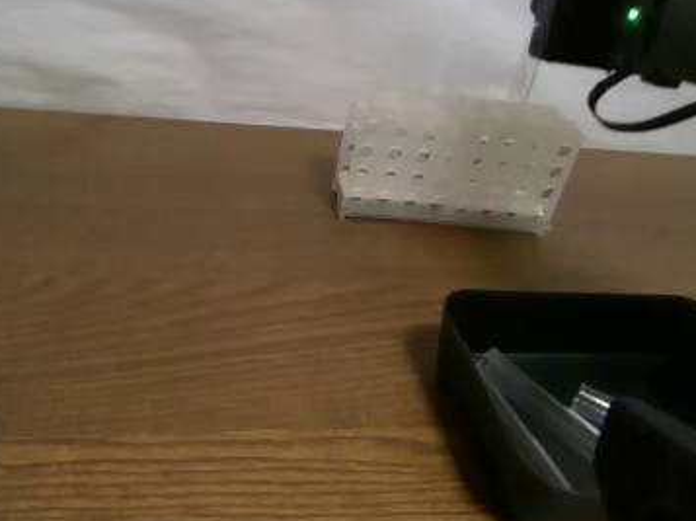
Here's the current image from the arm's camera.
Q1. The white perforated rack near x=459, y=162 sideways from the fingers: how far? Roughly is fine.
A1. Lining my fingers up with the white perforated rack near x=459, y=162 takes a sideways move of 11 centimetres to the right.

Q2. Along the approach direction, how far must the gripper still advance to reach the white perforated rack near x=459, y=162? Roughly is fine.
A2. Along where the gripper points, the separation between its tips and the white perforated rack near x=459, y=162 is 39 centimetres.

